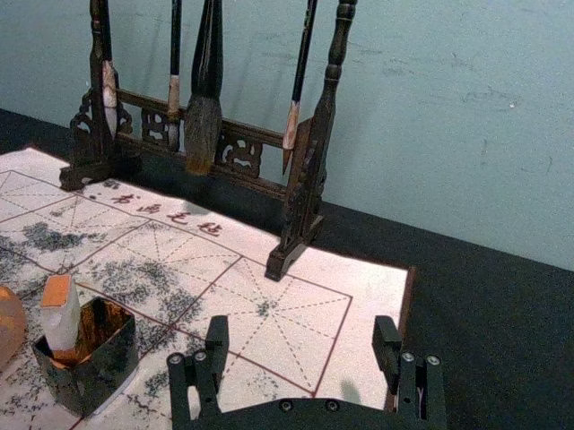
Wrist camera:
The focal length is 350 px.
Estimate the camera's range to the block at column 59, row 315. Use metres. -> 0.144 metres
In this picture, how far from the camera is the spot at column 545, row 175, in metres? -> 0.356 metres
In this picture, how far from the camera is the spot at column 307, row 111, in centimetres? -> 41.8 centimetres
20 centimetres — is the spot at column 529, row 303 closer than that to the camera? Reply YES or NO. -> NO
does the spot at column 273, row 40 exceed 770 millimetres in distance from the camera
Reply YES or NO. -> NO
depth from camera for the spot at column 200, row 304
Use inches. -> 10.0 inches
